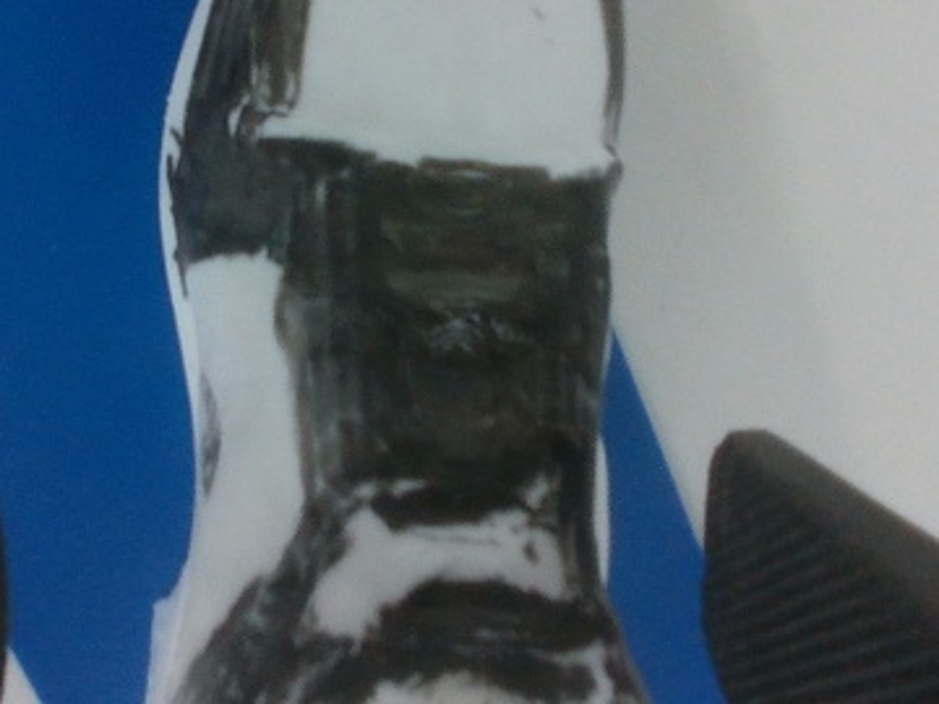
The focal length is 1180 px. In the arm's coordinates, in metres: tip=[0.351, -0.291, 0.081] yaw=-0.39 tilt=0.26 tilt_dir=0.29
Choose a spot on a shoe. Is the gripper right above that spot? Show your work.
Shoe: at (389, 181)
Going straight down, the gripper lands at: (383, 524)
Offset right in the picture ≈ 0.003 m
Offset up in the picture ≈ 0.035 m
Picture right, in the arm's axes = (cos(yaw), sin(yaw)) = (cos(-0.39), sin(-0.39)) = (0.925, -0.380)
Picture up, in the arm's axes = (-sin(yaw), cos(yaw)) = (0.380, 0.925)
Move = offset right × picture right + offset up × picture up = 0.003 × (0.925, -0.380) + 0.035 × (0.380, 0.925) = (0.016, 0.031) m
Goal = tip + move = (0.351, -0.291) + (0.016, 0.031) = (0.367, -0.260) m
Length of the move = √(0.016² + 0.031²) = 0.035 m
Lined up (within 0.02 m)? 0.035 ≥ 0.02, so no
